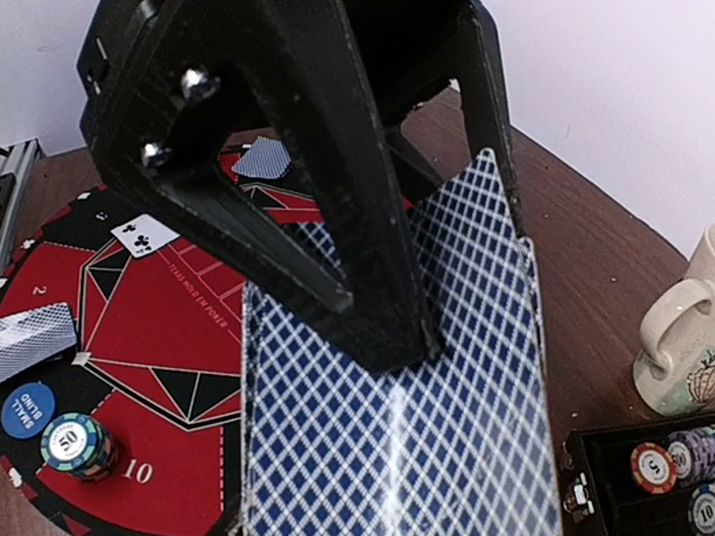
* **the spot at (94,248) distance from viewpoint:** 15.9 inches
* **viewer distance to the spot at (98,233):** 16.6 inches
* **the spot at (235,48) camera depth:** 2.4 inches
